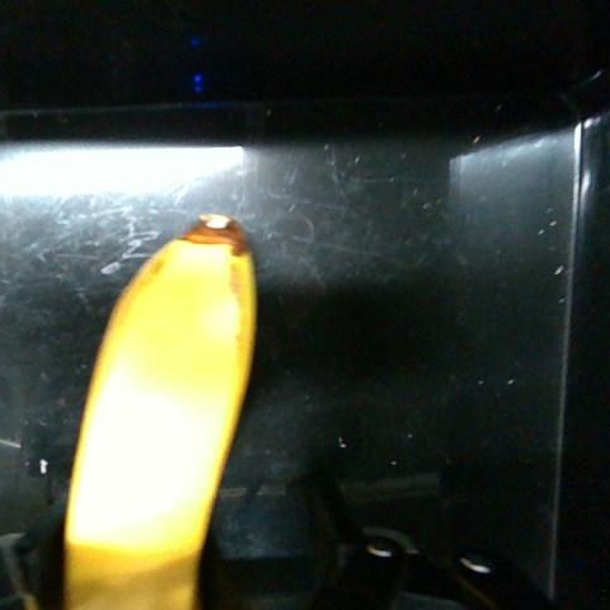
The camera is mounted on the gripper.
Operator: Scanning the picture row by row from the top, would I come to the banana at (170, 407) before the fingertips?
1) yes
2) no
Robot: 1) yes
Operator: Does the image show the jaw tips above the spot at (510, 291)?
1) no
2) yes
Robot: 1) no
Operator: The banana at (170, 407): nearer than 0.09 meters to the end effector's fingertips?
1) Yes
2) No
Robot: 1) Yes
